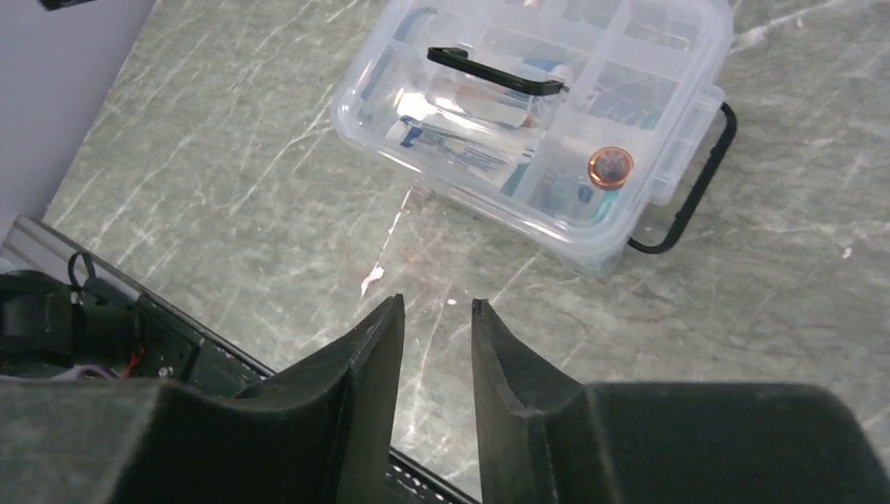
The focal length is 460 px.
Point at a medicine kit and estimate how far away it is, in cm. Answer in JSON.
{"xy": [532, 65], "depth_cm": 27.7}
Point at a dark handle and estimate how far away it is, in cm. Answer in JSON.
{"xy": [449, 57], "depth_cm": 25.9}
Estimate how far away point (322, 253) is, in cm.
45.3
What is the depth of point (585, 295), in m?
0.365
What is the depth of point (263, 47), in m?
0.545
